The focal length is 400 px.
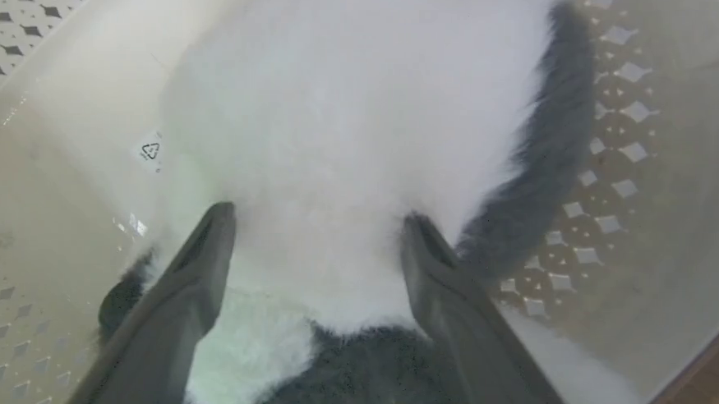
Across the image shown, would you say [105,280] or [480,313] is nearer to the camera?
[480,313]

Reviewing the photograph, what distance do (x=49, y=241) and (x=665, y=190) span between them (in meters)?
0.282

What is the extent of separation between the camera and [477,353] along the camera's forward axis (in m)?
0.069

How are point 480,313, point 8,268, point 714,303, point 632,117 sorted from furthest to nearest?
point 8,268 → point 632,117 → point 714,303 → point 480,313

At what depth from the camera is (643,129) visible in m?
0.142

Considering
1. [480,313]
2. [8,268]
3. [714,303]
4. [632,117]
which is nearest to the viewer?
[480,313]

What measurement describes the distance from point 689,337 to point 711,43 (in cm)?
8.2

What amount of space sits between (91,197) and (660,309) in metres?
0.256

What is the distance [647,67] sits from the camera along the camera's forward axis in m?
0.135

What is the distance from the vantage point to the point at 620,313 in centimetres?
13.2

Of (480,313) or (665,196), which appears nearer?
(480,313)

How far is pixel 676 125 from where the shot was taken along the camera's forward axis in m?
0.132

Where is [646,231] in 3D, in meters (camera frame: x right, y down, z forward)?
(0.092, 0.010, 0.138)

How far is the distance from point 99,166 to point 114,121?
0.087 feet

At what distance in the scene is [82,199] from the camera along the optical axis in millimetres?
212

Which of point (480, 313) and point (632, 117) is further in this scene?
point (632, 117)

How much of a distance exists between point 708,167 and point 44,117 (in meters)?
0.282

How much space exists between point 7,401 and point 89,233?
0.090 m

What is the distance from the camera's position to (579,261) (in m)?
0.150

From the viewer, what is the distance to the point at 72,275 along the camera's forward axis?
8.39 inches

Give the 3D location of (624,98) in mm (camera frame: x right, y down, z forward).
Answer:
(92, -36, 146)

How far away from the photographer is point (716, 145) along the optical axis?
0.123m

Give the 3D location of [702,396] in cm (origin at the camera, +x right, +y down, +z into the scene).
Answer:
(8.4, 4.8, 10.5)
